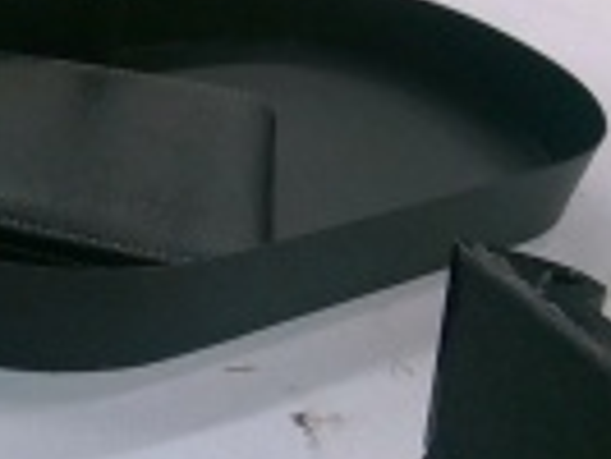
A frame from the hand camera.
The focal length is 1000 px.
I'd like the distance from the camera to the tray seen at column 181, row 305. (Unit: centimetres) approximately 23.8 centimetres
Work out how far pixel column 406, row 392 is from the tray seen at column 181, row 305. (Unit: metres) approximately 0.065 metres
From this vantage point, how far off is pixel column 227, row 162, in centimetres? approximately 30.4 centimetres
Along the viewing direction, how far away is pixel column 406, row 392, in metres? approximately 0.265 metres
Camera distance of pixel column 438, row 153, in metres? approximately 0.395 metres
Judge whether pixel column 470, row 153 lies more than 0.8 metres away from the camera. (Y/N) N
